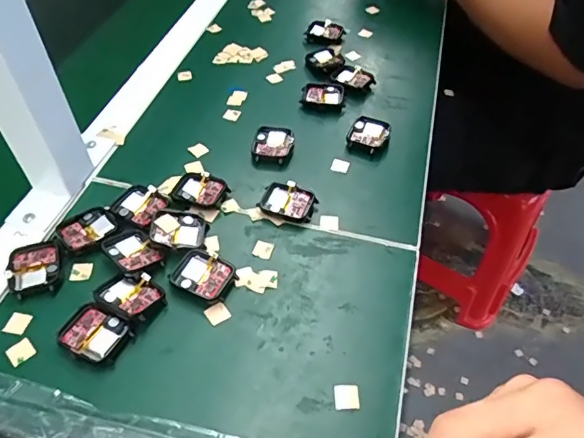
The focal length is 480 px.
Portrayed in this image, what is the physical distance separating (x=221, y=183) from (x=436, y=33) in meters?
0.358

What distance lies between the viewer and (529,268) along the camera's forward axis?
129.7 cm

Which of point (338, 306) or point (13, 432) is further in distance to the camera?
point (338, 306)

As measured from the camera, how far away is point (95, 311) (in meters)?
0.344

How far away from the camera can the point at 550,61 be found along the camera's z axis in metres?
0.574

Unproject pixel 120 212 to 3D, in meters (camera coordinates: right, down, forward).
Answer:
(-0.145, -0.006, 0.405)

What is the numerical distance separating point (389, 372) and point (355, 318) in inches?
1.82

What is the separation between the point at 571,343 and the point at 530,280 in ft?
0.609

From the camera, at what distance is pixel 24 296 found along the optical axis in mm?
357

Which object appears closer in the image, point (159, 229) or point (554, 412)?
point (554, 412)

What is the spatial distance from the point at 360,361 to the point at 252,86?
33.2 cm

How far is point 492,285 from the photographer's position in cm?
110.3

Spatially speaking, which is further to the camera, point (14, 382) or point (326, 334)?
point (326, 334)

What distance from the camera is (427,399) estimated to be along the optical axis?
1036 mm

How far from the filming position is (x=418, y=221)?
41.9 cm

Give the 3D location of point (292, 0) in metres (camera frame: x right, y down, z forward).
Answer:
(0.000, -0.305, 0.672)

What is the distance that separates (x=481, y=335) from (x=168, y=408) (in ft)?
3.325

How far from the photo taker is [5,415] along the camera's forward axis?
27.1 cm

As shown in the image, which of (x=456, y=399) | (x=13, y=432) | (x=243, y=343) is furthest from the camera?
(x=456, y=399)

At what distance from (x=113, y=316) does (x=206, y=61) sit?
33.6 centimetres

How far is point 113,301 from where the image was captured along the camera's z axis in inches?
13.47

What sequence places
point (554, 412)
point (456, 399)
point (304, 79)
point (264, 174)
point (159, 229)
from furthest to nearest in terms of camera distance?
1. point (456, 399)
2. point (304, 79)
3. point (264, 174)
4. point (159, 229)
5. point (554, 412)

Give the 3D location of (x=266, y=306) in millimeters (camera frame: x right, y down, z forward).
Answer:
(-19, 66, 358)
